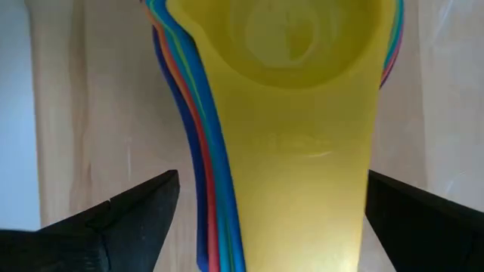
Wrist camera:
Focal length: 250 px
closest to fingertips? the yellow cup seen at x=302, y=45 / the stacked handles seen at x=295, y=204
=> Comparing distances from the fingertips to the yellow cup seen at x=302, y=45 and to the stacked handles seen at x=295, y=204, the shorter one belongs to the stacked handles.
